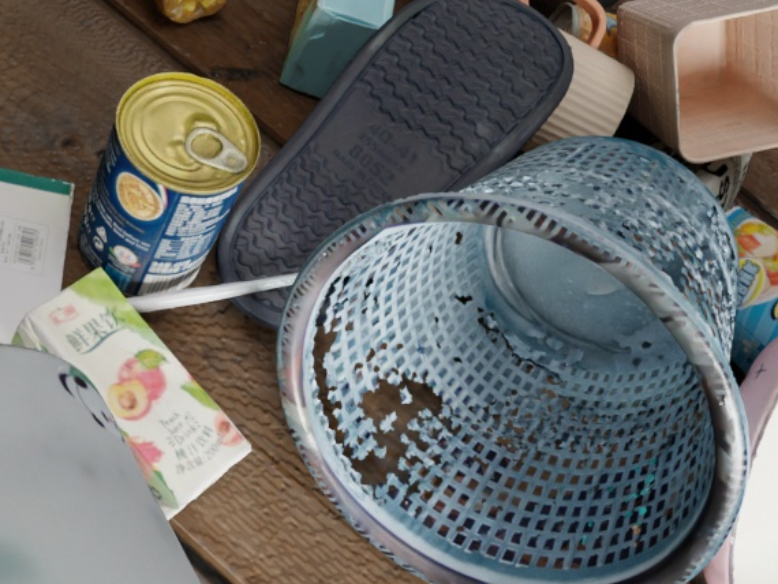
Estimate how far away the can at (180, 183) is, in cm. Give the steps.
Edge pixels: (216, 82), (111, 280)
Actual size ≈ 12.1 cm
Size in the image = √((216 - 111)² + (280 - 82)²) = 224 px
Focal length ≈ 1250 px
Depth = focal length · actual size / size in the image = 1250 · 12.1 / 224 = 67.5 cm
